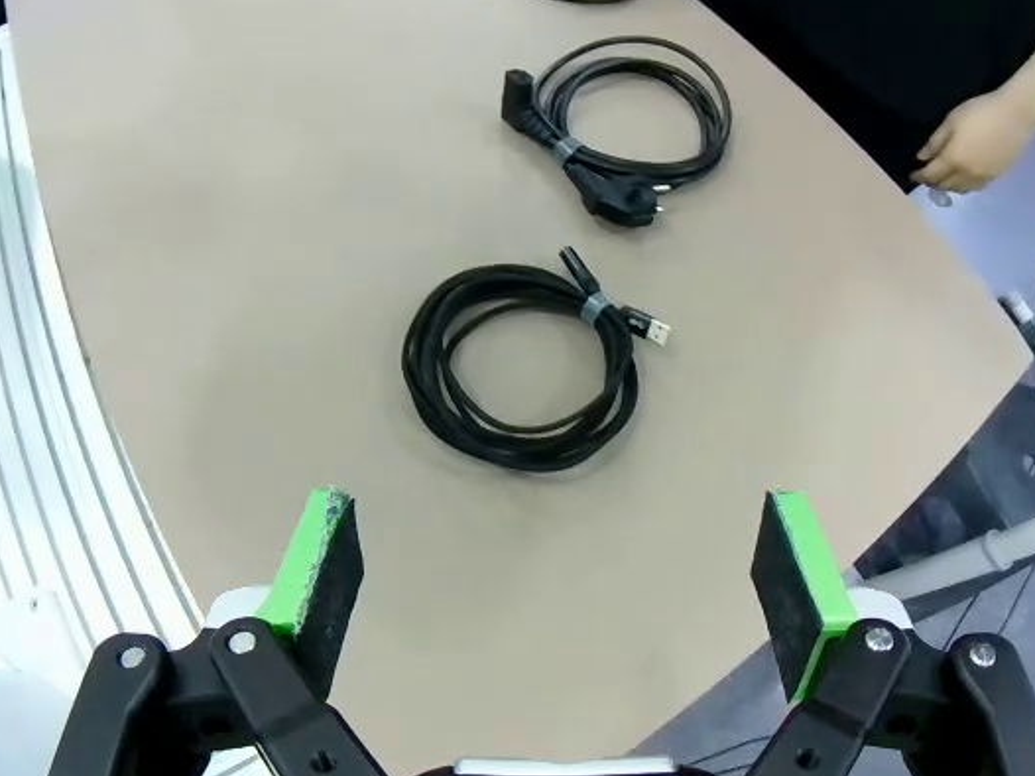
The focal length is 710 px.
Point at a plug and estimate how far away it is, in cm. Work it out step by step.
Location: (618, 201)
Edge pixels: (575, 186), (655, 213)
Size in pixels = √((655 − 575)² + (213 − 186)²) = 84 px
True size ≈ 5.7 cm
Depth = focal length × true size / size in pixels = 710 × 5.7 / 84 = 48.2 cm
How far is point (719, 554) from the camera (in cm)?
39.0
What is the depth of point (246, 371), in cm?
40.8
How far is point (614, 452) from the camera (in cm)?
41.0
